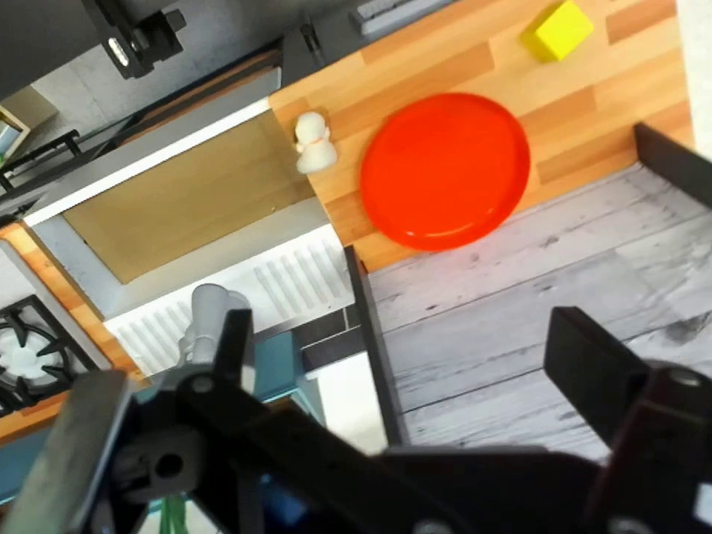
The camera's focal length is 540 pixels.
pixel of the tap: [209, 312]
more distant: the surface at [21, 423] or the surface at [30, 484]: the surface at [21, 423]
